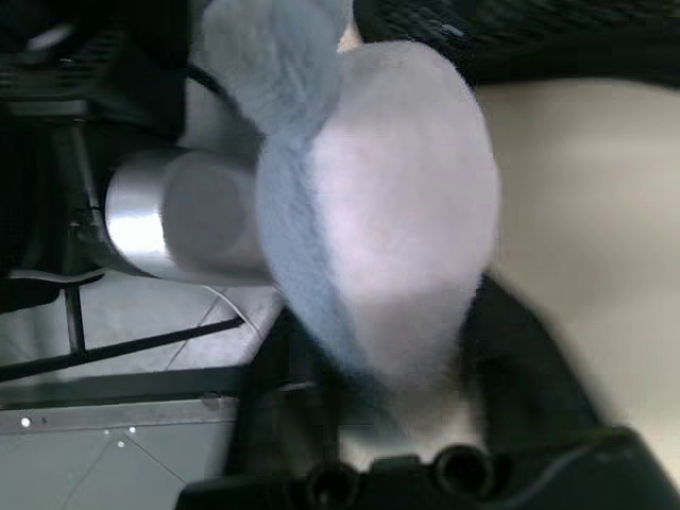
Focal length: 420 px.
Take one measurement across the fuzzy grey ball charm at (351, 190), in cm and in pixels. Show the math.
Physical size ≈ 3.9 cm
Edge pixels: (257, 224), (490, 141)
Apparent size = √((490 - 257)² + (224 - 141)²) = 247 px
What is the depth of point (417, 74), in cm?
6.1
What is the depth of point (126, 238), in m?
0.24
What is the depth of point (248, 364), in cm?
6.5
